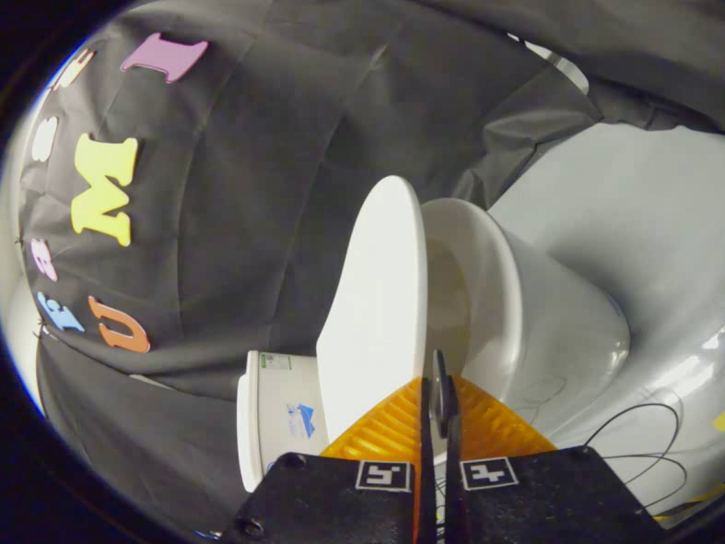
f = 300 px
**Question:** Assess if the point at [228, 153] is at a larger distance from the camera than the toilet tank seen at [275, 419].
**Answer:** yep

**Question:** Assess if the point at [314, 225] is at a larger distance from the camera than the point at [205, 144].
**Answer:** yep

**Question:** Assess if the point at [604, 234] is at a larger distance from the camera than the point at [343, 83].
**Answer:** nope

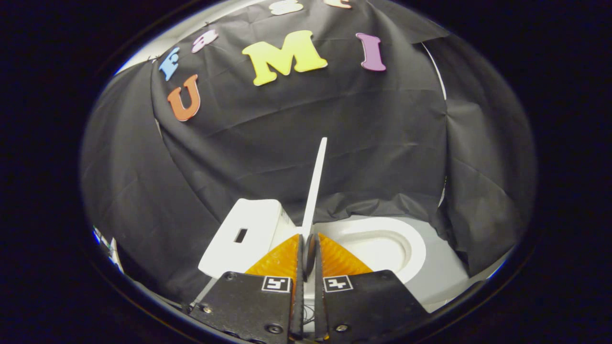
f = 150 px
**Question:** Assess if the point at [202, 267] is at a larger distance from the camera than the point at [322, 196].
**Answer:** nope

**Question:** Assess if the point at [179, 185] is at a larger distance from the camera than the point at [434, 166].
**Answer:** yep

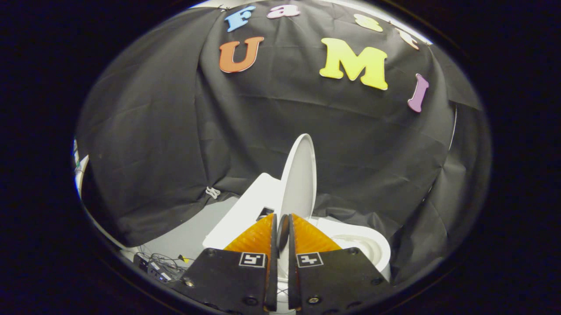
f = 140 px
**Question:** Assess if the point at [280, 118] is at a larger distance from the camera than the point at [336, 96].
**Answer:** yep

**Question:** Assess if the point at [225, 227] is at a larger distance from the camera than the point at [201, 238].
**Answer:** nope

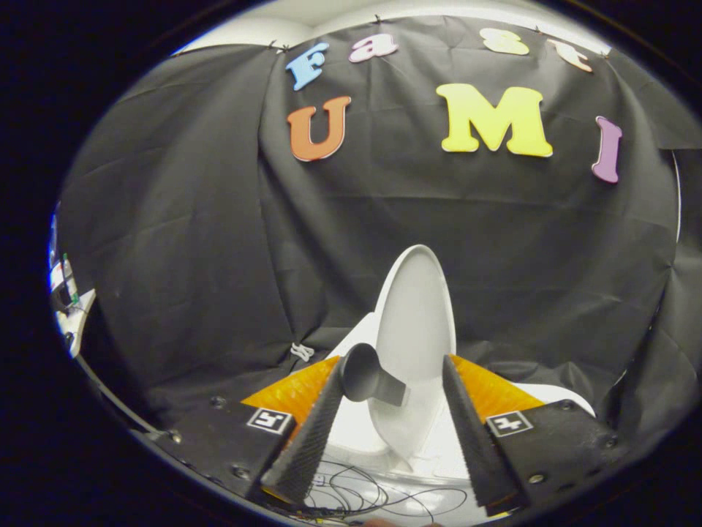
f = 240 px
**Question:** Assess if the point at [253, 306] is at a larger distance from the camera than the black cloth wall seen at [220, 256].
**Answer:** yep

